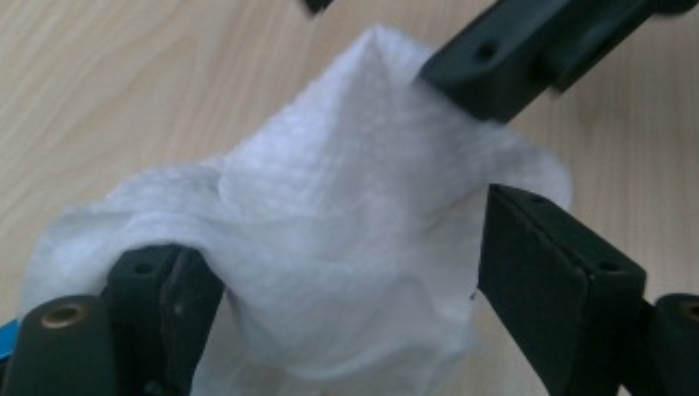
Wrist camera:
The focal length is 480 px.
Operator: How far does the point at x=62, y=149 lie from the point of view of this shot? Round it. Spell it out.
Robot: six inches
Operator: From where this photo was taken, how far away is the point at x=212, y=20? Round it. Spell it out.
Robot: eight inches
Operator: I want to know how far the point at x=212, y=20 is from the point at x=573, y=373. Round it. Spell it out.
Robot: seven inches
